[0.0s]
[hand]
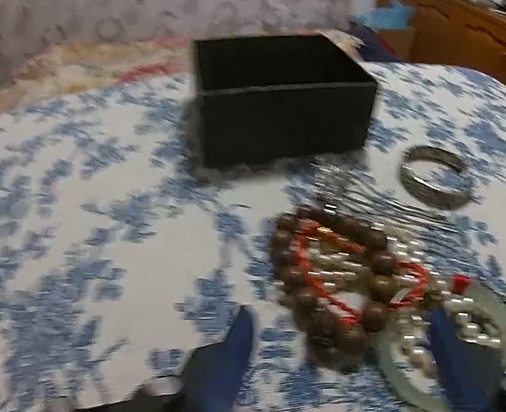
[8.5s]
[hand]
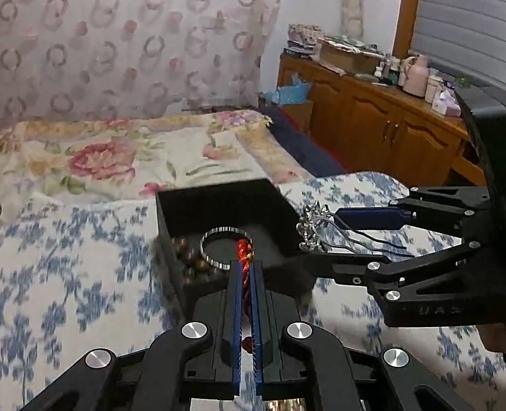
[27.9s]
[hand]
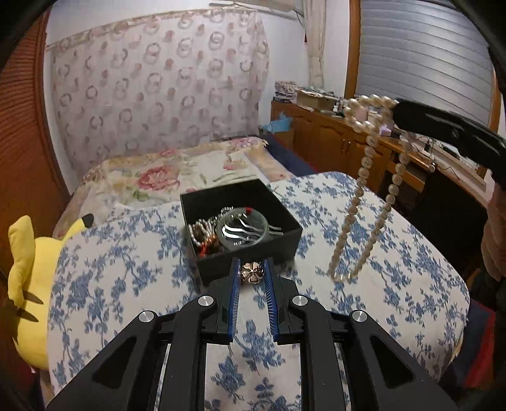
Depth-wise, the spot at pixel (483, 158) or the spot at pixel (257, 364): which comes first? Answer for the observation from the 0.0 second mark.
The spot at pixel (257, 364) is closer to the camera.
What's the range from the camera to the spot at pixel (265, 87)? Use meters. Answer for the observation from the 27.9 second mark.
About 1.887 m.
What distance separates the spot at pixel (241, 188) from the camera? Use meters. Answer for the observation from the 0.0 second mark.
The depth is 0.248 m.
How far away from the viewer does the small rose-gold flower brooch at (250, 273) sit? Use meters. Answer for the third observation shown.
I'd say 0.129 m.
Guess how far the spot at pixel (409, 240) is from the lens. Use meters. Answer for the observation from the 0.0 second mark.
It's about 0.205 m away.
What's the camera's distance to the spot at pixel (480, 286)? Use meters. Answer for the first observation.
I'd estimate 0.161 m.
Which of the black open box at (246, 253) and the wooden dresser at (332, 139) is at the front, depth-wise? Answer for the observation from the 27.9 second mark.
The closer one is the black open box.
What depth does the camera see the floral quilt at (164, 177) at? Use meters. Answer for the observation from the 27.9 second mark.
Close to 0.974 m.
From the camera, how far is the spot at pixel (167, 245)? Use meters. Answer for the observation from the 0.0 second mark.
About 0.212 m.
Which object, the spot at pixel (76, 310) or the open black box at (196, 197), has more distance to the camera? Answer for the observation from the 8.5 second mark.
I'd go with the open black box at (196, 197).
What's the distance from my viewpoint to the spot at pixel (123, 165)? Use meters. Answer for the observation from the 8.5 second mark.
0.994 m or so.
